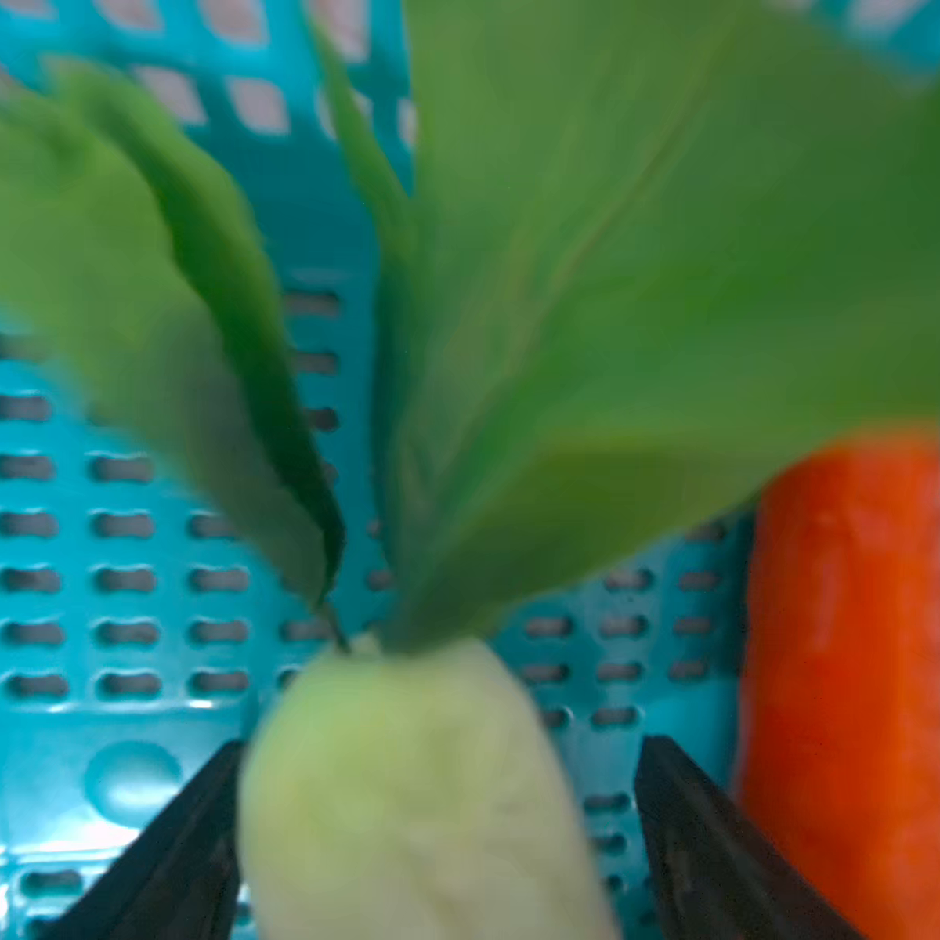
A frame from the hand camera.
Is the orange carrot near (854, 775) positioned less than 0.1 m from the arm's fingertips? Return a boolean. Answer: True
